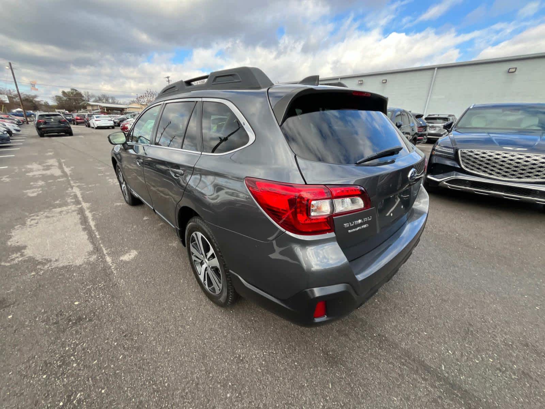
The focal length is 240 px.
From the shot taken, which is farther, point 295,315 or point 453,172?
point 453,172

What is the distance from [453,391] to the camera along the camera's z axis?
1.49 meters

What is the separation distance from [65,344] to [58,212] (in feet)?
11.1

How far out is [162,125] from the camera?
2.77m

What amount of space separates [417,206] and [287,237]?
155 centimetres

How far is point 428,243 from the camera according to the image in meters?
3.13

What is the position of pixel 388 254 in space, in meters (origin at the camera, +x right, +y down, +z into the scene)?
(0.81, 0.35, 1.70)

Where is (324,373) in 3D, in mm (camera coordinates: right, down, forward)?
(341, 1119, 1606)

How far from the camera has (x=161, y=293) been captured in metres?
2.31

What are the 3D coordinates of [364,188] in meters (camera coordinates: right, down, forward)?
(0.55, -0.10, 1.44)

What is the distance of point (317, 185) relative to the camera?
1.33 metres

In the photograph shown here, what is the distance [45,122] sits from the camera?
57.6 ft

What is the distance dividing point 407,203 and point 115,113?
296 feet

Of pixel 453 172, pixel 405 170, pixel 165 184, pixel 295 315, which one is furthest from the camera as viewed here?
pixel 453 172

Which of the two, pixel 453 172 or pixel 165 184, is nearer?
pixel 165 184

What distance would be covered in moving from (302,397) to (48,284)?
8.66 feet

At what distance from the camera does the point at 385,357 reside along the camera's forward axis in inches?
66.8

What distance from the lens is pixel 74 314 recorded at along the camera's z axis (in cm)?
206

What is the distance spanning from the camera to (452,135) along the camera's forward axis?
15.0 ft

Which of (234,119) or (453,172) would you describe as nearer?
(234,119)

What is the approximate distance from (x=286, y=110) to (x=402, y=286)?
2017 mm

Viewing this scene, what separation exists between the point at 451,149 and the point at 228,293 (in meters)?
4.36

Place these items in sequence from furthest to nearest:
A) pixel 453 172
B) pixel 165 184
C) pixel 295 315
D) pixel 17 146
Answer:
pixel 17 146, pixel 453 172, pixel 165 184, pixel 295 315
